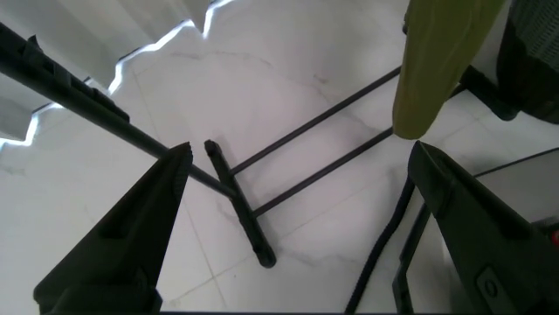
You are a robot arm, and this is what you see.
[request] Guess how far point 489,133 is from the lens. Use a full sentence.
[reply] The estimated depth of point 489,133 from the camera is 72.0 centimetres.
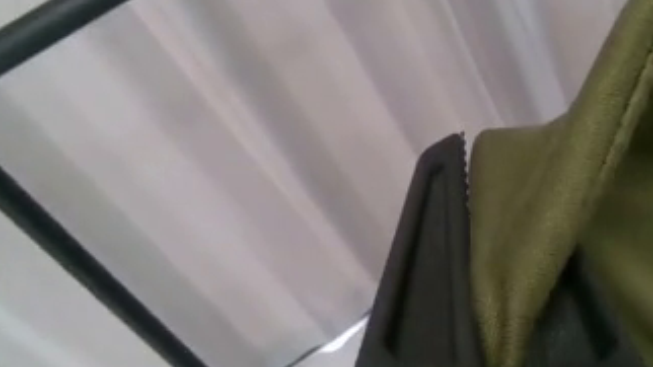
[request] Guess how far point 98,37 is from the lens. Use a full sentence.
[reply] The estimated depth of point 98,37 from the camera is 118.4 centimetres.
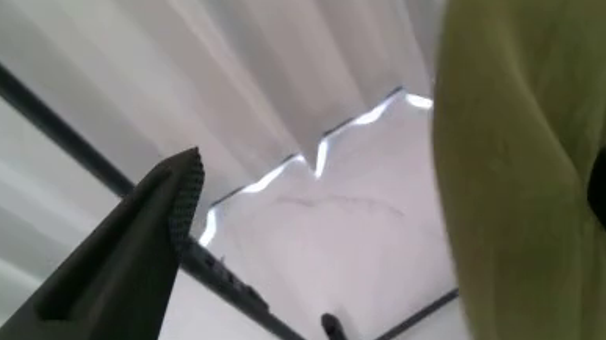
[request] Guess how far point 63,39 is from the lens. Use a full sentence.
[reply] The estimated depth of point 63,39 from the camera is 117.3 centimetres.
